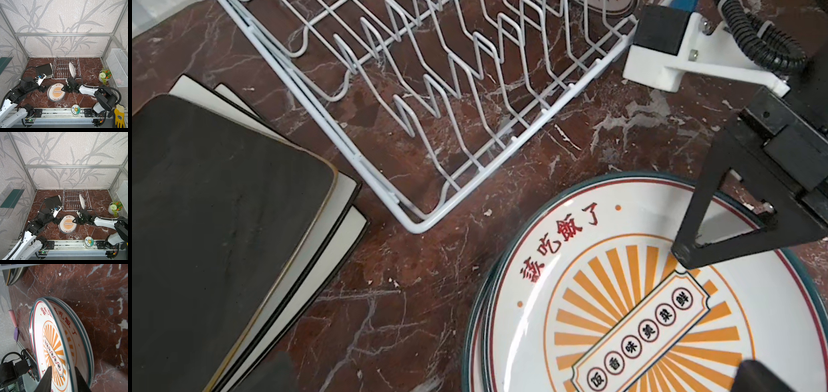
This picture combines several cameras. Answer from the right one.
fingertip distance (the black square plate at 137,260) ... 34.7 cm
